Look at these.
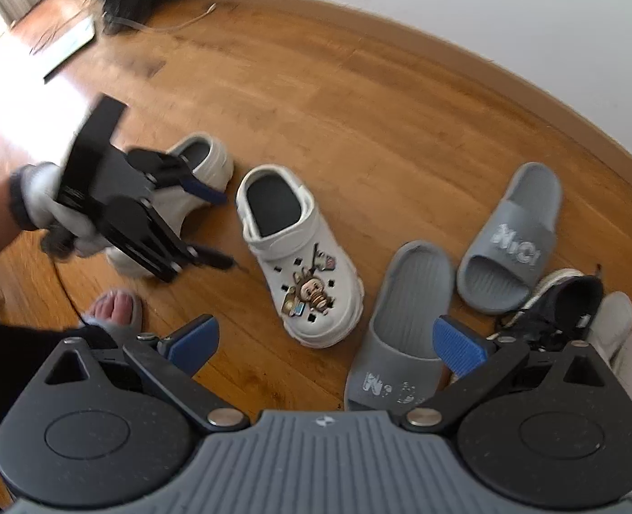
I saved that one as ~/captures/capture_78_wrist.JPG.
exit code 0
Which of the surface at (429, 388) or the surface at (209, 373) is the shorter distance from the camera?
surface at (429, 388)
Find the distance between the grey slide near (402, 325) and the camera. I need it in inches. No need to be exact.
16
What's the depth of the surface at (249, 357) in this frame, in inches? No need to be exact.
16
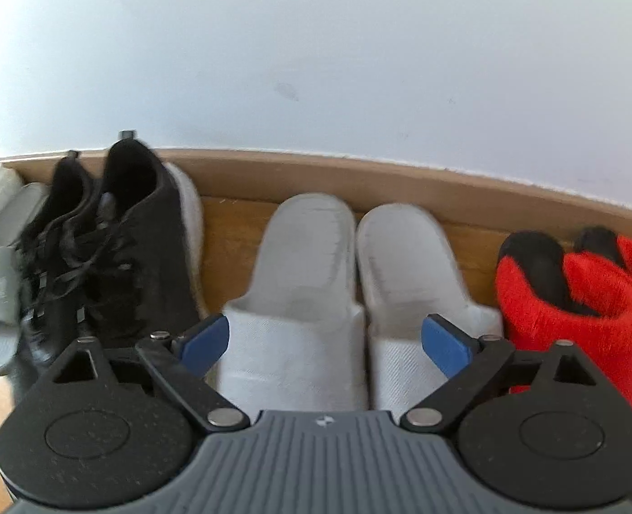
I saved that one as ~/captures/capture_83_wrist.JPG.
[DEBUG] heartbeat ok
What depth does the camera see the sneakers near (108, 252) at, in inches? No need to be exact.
9
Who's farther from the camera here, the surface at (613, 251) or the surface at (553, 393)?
surface at (613, 251)
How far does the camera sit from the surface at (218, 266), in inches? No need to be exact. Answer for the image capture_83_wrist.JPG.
12
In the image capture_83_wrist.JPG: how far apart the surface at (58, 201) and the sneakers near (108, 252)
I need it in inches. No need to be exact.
5
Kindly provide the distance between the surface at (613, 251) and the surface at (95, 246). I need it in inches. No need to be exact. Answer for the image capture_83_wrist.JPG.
19
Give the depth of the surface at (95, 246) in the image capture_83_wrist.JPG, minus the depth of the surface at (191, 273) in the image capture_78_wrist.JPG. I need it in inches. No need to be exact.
-9
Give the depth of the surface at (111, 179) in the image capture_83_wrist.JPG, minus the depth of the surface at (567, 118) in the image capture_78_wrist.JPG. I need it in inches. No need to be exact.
-7
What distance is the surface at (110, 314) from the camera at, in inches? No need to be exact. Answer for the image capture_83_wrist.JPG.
9
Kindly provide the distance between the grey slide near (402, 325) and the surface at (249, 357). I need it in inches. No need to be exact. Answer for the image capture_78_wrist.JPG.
8
